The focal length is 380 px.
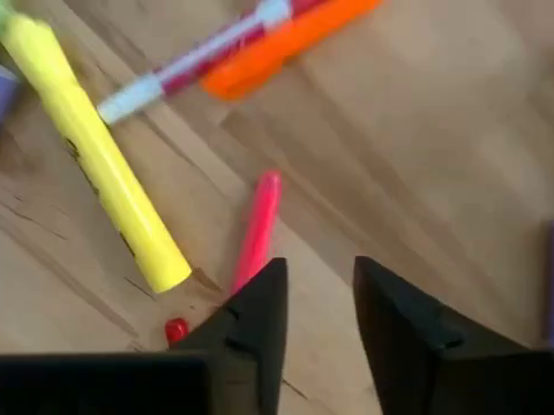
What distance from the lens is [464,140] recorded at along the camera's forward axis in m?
0.168

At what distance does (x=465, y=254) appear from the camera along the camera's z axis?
17.8 centimetres

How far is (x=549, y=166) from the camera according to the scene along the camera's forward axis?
0.171m

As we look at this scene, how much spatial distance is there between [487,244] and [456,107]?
68mm

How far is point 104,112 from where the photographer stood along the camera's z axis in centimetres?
15.6

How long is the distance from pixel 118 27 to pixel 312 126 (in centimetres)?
9.1

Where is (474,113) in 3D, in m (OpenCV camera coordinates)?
(0.090, -0.043, 0.166)

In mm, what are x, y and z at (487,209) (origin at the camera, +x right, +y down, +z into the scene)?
(100, 1, 174)

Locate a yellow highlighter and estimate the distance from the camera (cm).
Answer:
(97, 150), 15.2 cm

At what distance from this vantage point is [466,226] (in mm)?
176

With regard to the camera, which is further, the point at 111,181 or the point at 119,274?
the point at 119,274

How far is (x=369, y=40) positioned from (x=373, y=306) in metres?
0.122

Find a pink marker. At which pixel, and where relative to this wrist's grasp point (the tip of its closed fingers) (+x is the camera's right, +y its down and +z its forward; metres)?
(257,231), offset (-0.022, -0.008, 0.060)

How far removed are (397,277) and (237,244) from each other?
0.098 metres

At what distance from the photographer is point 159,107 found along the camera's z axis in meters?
0.163

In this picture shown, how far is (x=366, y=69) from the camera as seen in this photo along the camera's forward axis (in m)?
0.162

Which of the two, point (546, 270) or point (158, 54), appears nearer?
point (158, 54)

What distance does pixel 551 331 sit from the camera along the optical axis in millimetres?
178
